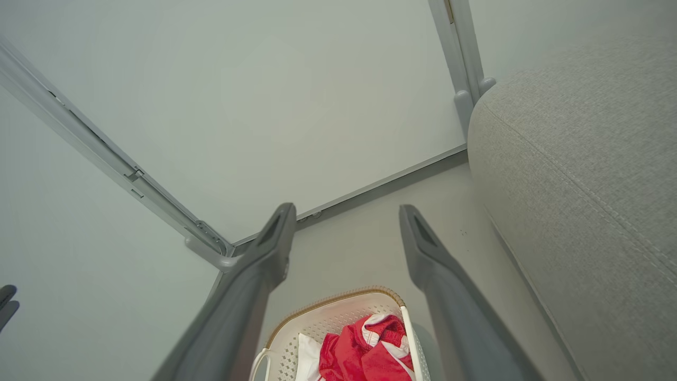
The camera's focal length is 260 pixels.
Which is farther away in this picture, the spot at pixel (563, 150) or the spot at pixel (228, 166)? the spot at pixel (228, 166)
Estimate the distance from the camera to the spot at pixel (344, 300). about 0.497 meters
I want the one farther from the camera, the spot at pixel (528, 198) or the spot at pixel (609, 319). the spot at pixel (528, 198)
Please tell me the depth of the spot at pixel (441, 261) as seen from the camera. about 0.080 meters
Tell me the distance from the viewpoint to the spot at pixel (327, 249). about 0.851 meters
